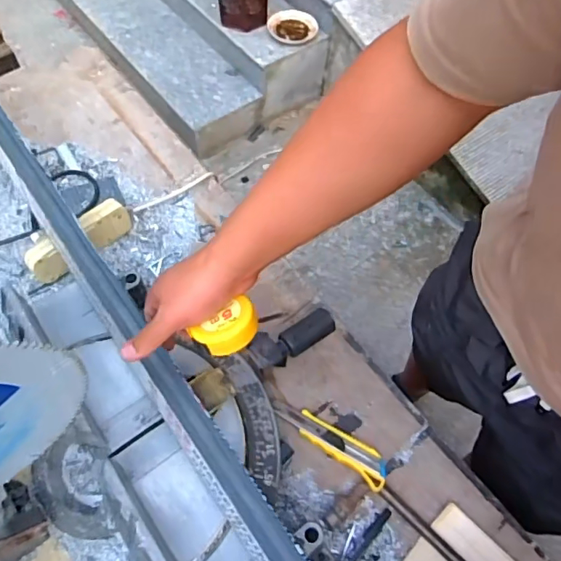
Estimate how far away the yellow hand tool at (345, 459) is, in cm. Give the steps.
Edges: (301, 413), (385, 480)
Actual size across the view ≈ 14.0 cm
Size in pixels = sqrt((385 - 301)^2 + (480 - 413)^2) = 107 px
Focal length ≈ 500 px
Depth = focal length * actual size / size in pixels = 500 * 14.0 / 107 = 65.4 cm
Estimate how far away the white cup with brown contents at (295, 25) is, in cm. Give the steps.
Edges: (266, 27), (319, 27)
Actual size across the view ≈ 18.4 cm
Size in pixels = 319 - 266 = 53 px
Depth = focal length * actual size / size in pixels = 500 * 18.4 / 53 = 173.6 cm
